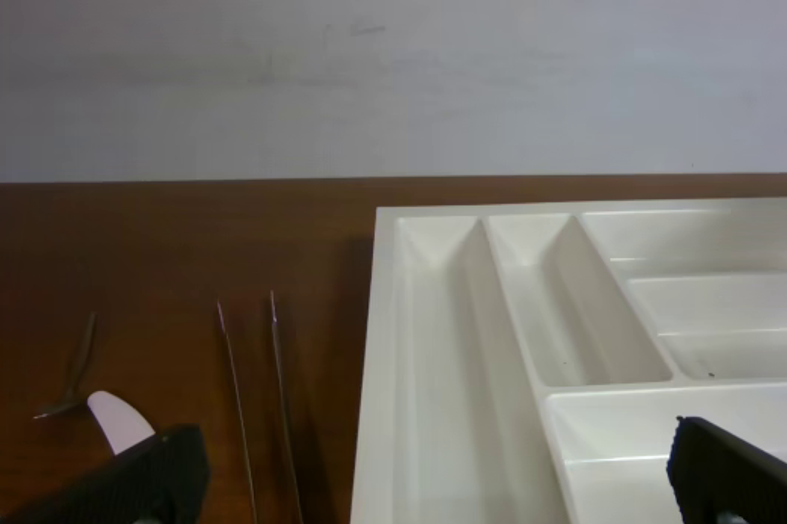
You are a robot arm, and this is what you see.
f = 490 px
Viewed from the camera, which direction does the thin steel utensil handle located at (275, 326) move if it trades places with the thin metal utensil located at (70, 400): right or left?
left
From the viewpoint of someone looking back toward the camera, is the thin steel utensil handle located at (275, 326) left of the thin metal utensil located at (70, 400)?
yes
